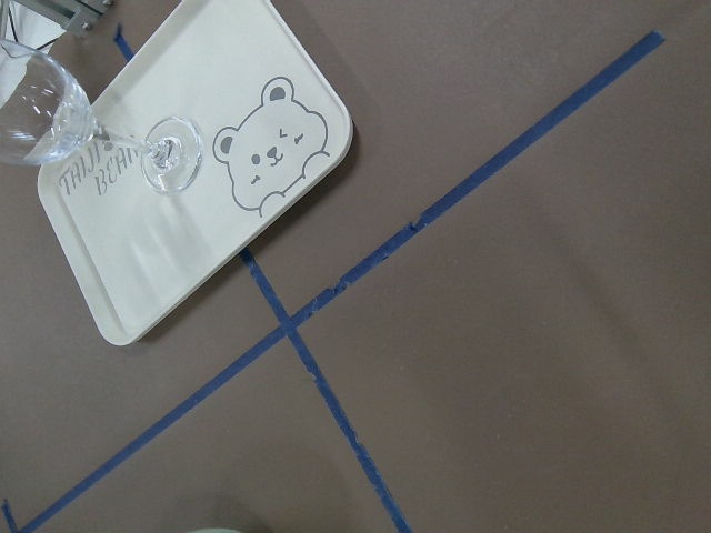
the surface at (x=151, y=79) range from camera - 485 millimetres.
depth excess of the surface at (x=287, y=269) over the surface at (x=648, y=153) - 101 millimetres.
distance from camera to the surface at (x=123, y=471) - 474 millimetres.
depth of the surface at (x=192, y=368) - 448 millimetres.
distance camera to the surface at (x=204, y=383) - 441 millimetres.
camera range to the surface at (x=320, y=60) - 413 millimetres.
